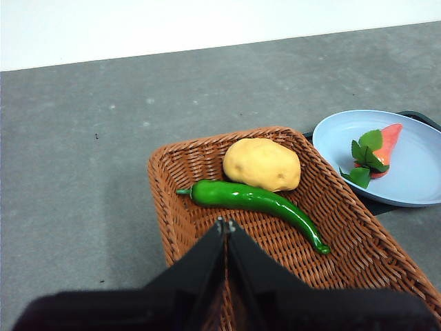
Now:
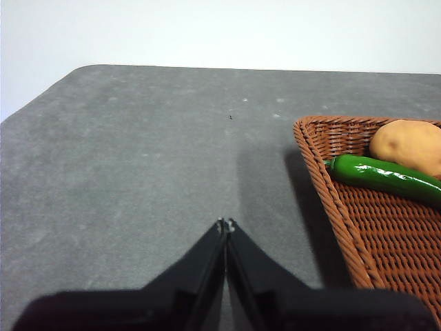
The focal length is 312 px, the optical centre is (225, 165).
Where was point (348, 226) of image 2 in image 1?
hidden
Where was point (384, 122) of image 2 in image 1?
[234, 138]
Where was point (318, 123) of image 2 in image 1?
[174, 152]
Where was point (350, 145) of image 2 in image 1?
[209, 164]
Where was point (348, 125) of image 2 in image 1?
[202, 148]
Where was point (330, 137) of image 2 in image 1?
[189, 161]
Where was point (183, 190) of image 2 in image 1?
[46, 255]
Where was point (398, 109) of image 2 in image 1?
[262, 93]
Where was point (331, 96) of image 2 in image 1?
[202, 85]
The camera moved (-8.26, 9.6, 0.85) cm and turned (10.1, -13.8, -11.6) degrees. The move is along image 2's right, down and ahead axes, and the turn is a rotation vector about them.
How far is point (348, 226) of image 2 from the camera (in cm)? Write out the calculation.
In image 1: hidden, so can't triangulate
Depth by eye ≈ 21.9 cm
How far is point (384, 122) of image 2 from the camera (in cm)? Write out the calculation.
In image 1: (234, 138)
Lens distortion: small
Without the rotation = (234, 138) rotated by (-10.1, 13.8, 11.6) degrees = (311, 203)
Parallax in y = 203 - 122 = 81 px
Pixels from centre = 203 - 165 = 38 px
Depth = (focal length · move down - pixels from centre · move ahead) / parallax = (312 · 9.6 - 38 · 0.85) / 81 = (2995.2 - 32.3) / 81 = 2962.9 / 81 = 36.6 cm
